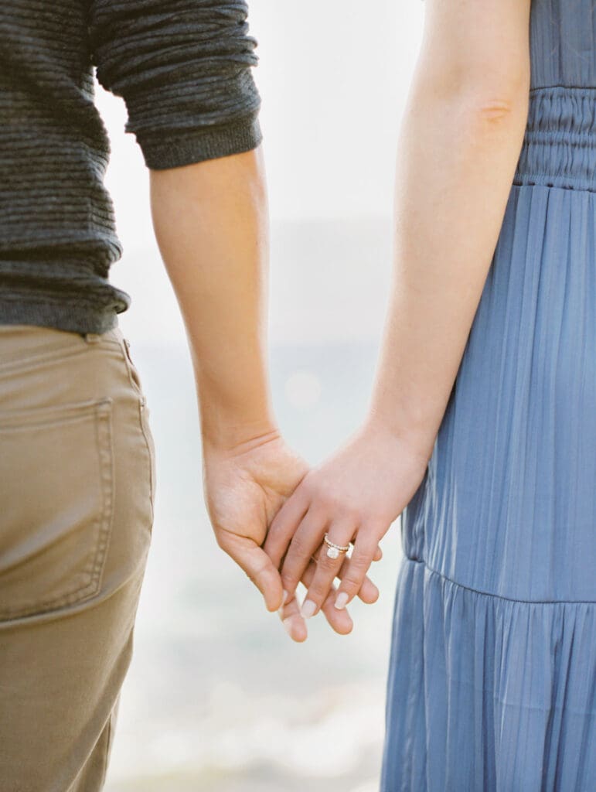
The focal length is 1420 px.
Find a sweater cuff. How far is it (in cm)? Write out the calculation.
Position in the image: (202, 145)
Opposite edges: (143, 156), (260, 132)
Size in pixels = √((260 − 143)² + (156 − 132)²) = 119 px
Actual size ≈ 8.8 cm
Distance from the camera = focal length × actual size ÷ size in pixels = 1420 × 8.8 ÷ 119 = 105.0 cm
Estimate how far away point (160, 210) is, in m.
1.08
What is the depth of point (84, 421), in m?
1.00
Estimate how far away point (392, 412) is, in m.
1.14
